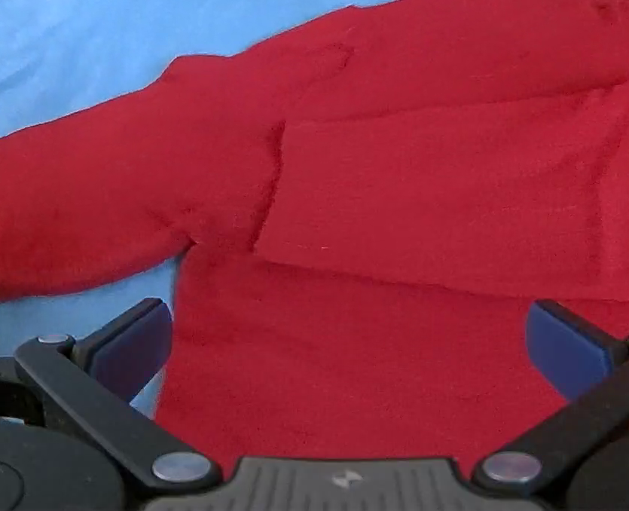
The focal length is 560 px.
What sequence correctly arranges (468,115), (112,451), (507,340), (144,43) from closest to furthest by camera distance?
1. (112,451)
2. (507,340)
3. (468,115)
4. (144,43)

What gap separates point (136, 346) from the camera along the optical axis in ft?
0.361

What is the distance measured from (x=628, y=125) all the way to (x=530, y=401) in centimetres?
15.2

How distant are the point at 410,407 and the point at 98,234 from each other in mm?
190

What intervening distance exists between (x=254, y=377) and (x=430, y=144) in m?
0.141

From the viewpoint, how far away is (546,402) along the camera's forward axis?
0.653 feet

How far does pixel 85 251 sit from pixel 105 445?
24.5 centimetres

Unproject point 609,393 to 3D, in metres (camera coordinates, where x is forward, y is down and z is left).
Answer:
(0.073, 0.022, -0.043)

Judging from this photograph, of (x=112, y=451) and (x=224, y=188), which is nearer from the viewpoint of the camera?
(x=112, y=451)

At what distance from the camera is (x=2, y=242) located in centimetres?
30.6

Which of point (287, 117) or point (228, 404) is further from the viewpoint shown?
point (287, 117)

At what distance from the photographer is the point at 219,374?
0.239 metres

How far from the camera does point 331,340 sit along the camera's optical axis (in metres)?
0.233

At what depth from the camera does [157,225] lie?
288 mm

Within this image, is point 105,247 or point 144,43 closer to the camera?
point 105,247

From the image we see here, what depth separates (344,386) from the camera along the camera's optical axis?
0.220 metres

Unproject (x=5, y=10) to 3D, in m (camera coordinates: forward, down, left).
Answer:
(0.441, -0.225, 0.302)

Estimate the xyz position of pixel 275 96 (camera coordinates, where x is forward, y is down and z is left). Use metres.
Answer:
(0.315, -0.092, 0.023)

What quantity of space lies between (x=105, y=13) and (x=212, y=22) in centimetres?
10.9

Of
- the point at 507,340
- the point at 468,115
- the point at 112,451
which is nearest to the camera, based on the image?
the point at 112,451

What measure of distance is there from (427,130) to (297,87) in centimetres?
8.5

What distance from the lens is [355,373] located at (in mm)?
222

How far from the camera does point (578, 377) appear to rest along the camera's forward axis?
0.337 ft
